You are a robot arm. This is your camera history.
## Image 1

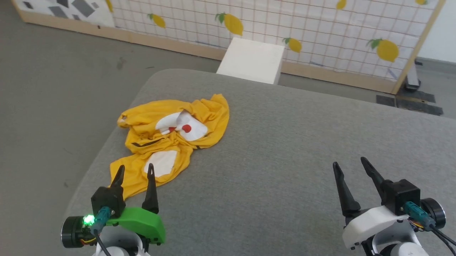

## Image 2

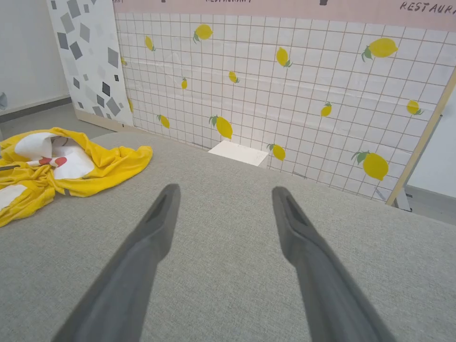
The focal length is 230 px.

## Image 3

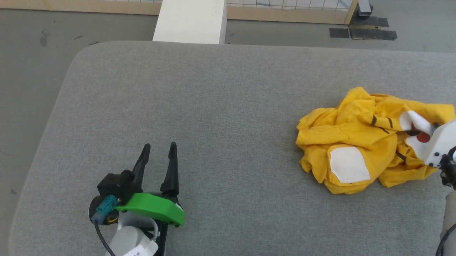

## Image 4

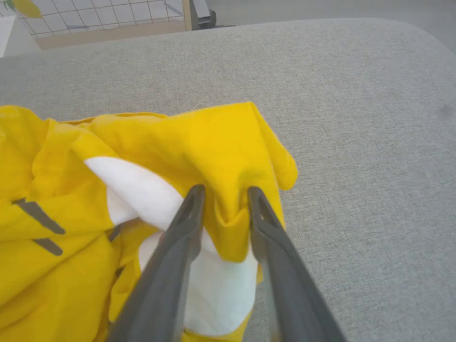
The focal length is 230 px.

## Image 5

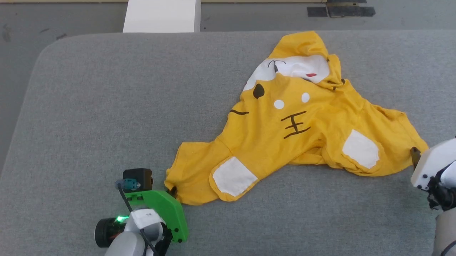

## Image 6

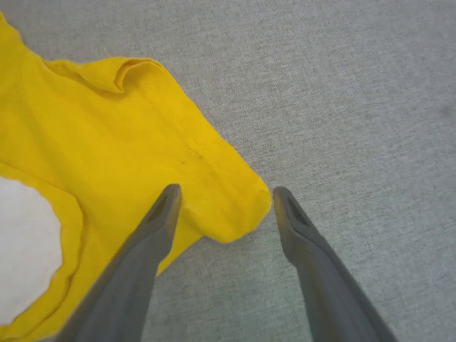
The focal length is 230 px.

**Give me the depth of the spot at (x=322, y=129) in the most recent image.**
roughly 12.8cm

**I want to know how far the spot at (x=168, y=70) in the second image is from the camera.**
roughly 102.8cm

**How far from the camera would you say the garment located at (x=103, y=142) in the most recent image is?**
roughly 11.8cm

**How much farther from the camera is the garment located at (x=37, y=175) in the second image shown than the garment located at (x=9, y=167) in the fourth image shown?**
22.2cm

